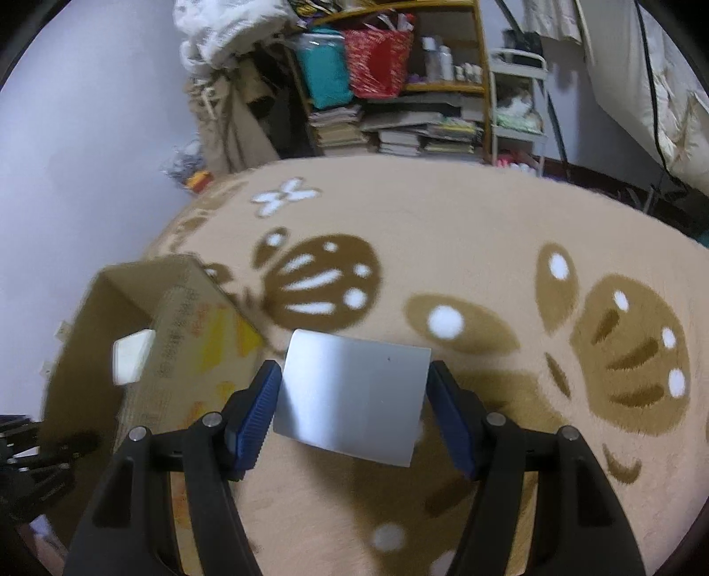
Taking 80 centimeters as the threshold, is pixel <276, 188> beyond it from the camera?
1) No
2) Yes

1)

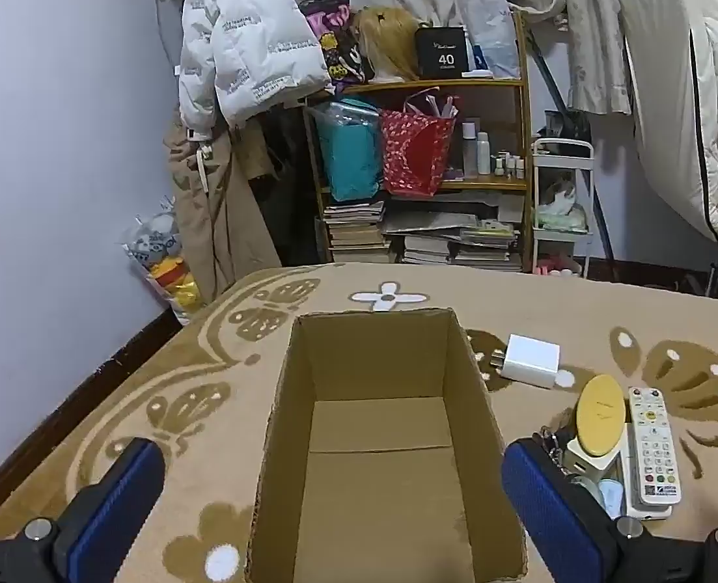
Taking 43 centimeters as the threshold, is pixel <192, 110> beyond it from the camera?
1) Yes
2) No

1)

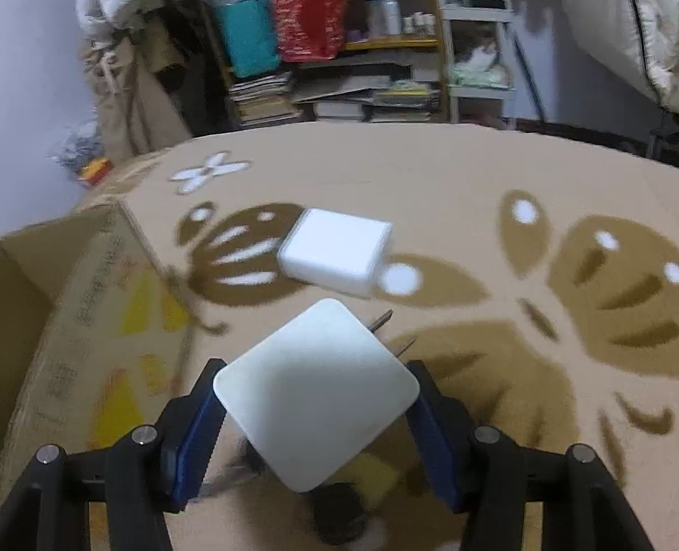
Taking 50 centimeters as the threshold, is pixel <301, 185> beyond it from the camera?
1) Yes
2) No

2)

